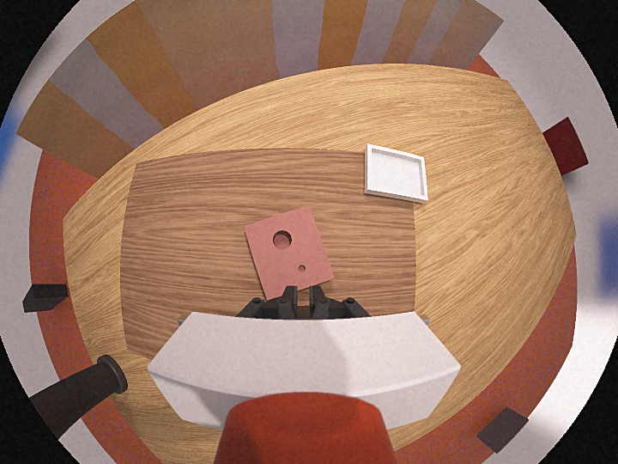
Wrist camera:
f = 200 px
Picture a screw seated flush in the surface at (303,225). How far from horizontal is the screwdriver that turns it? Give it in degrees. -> 90°.
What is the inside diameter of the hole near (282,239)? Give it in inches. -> 0.9 inches.
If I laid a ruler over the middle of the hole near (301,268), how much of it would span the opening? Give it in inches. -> 0.3 inches.
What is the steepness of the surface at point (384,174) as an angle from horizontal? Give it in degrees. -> 0°.
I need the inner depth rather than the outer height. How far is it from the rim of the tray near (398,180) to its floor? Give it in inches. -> 0.4 inches.
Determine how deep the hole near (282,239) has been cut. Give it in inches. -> 0.6 inches.
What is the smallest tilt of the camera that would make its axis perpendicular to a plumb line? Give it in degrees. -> 81°.
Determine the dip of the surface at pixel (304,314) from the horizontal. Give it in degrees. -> 89°.
